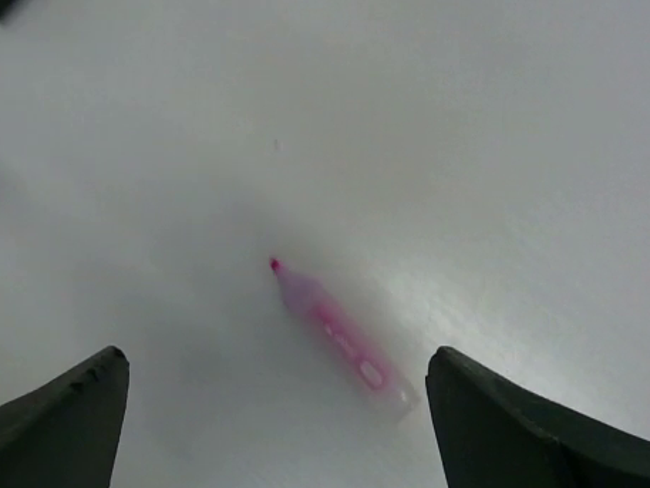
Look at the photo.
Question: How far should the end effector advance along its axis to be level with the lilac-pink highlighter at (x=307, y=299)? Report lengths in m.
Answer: ~0.098m

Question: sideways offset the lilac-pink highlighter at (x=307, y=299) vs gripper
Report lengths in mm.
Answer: Right: 15mm

